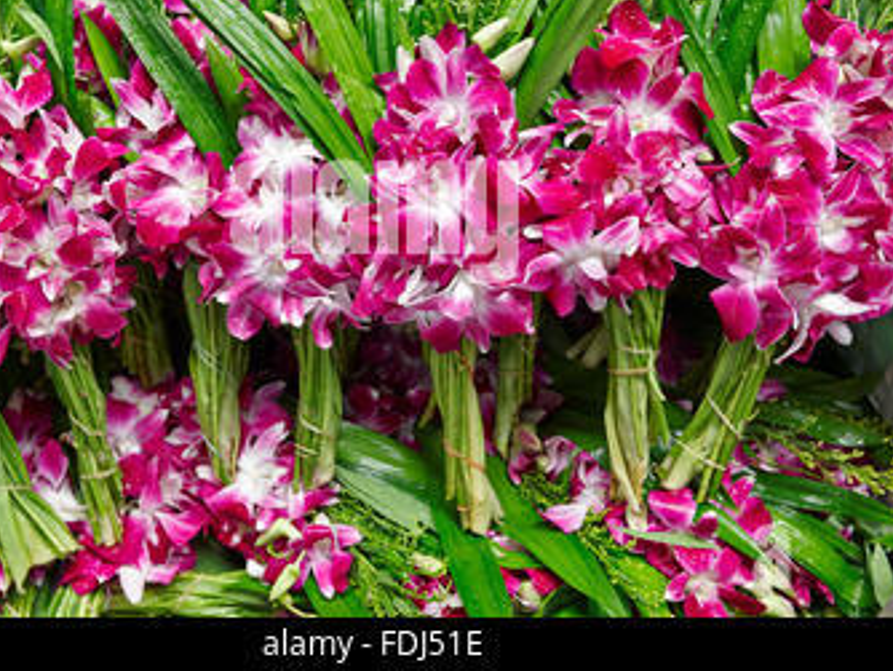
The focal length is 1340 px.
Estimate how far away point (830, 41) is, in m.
0.727
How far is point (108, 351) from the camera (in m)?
0.881
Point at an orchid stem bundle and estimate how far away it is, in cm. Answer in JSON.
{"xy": [634, 391], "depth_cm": 78.9}
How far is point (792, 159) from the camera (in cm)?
71.0
